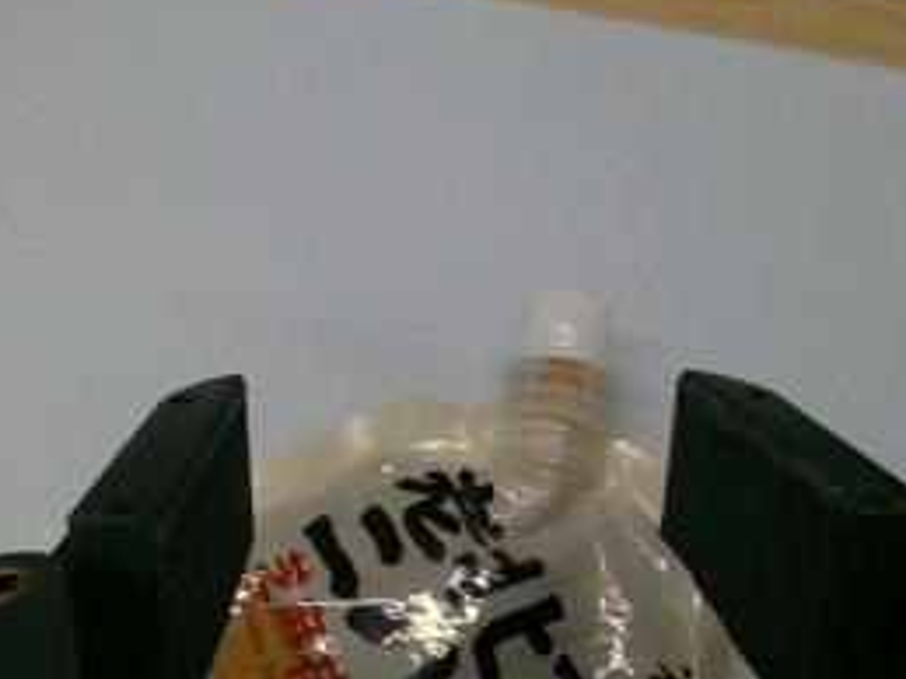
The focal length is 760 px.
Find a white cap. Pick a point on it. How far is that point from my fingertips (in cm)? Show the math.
Where the fingertips would meet: at (454, 418), depth ≈ 11.2 cm
White cap: at (568, 316), depth ≈ 15.7 cm
Ahead = object depth − fingertip depth = 15.7 − 11.2 = 4.5 cm
Right of the fingertips ≈ 2.7 cm
Down from the fingertips ≈ -1.8 cm
Total distance = √(ahead² + right² + down²) = √(4.5² + 2.7² + (-1.8)²) = 5.5 cm
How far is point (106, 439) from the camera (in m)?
0.169
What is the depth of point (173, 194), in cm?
21.1
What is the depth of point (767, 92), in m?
0.211
